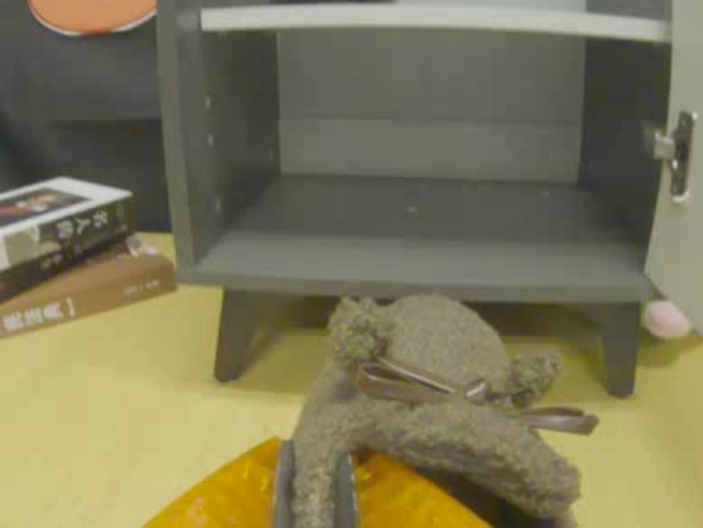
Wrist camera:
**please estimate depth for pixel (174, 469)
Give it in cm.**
17.2cm

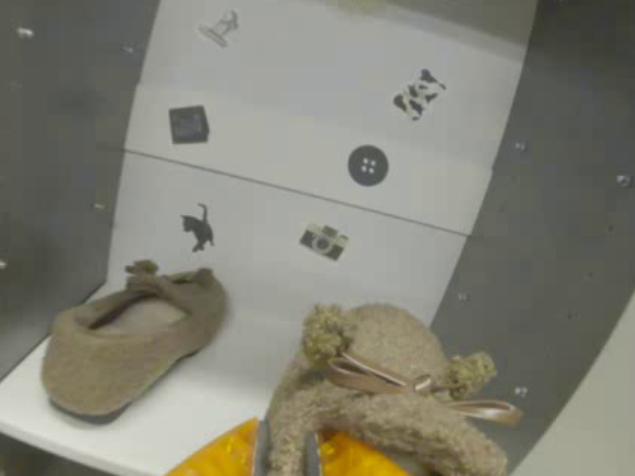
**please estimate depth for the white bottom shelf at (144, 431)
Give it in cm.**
31.4cm

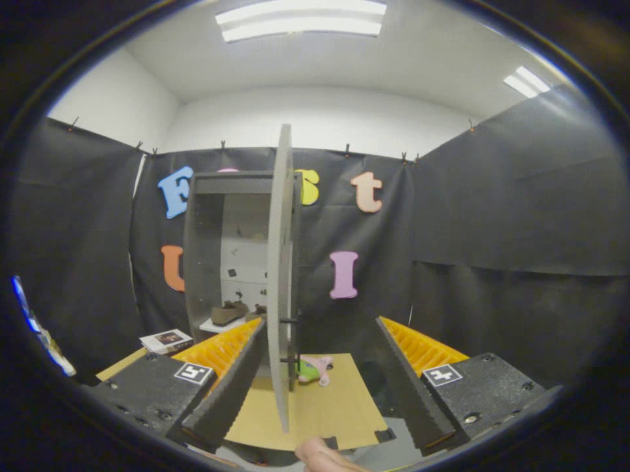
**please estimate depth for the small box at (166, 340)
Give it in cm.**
74.5cm

